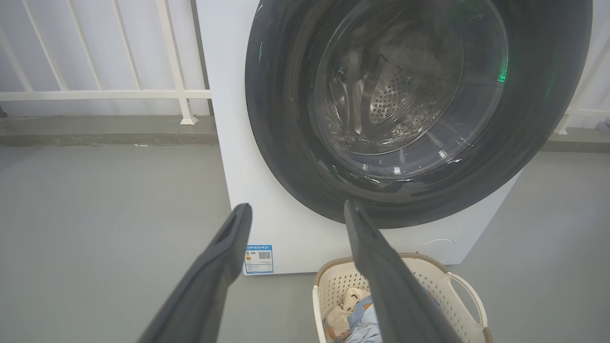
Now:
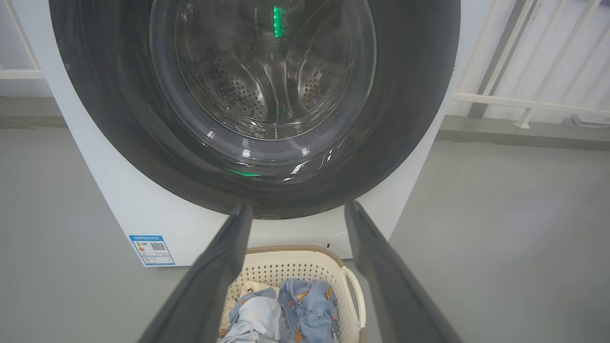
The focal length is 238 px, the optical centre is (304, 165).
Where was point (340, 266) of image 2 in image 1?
[444, 271]
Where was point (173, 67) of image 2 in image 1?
[319, 92]
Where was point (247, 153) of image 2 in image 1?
[364, 167]
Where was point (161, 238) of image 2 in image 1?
[270, 247]
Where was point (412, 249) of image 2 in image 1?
[486, 255]
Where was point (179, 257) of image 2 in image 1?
[279, 265]
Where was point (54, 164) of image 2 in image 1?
[125, 178]
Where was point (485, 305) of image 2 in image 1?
[564, 305]
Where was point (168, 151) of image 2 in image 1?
[306, 166]
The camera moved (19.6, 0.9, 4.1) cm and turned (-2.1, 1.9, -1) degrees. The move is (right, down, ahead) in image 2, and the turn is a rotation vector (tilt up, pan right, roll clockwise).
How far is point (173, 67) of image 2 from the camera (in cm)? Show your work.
Same point in image 1: (319, 92)
Lens distortion: small
Corrected for the turn = (319, 92) rotated by (2.1, -1.9, 1) degrees = (313, 83)
Parallax in x = 313 - 173 = 140 px
Pixels from centre = 313 - 304 = 9 px
Depth = (focal length * move right - pixels from centre * move ahead) / parallax = (238 * 19.6 - 9 * 4.1) / 140 = (4664.8 - 36.9) / 140 = 4627.9 / 140 = 33.1 cm
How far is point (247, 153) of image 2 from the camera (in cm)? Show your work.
Same point in image 1: (364, 167)
Lens distortion: small
Corrected for the turn = (364, 167) rotated by (2.1, -1.9, 1) degrees = (356, 159)
Parallax in x = 356 - 247 = 109 px
Pixels from centre = 356 - 304 = 52 px
Depth = (focal length * move right - pixels from centre * move ahead) / parallax = (238 * 19.6 - 52 * 4.1) / 109 = (4664.8 - 213.2) / 109 = 4451.6 / 109 = 40.8 cm
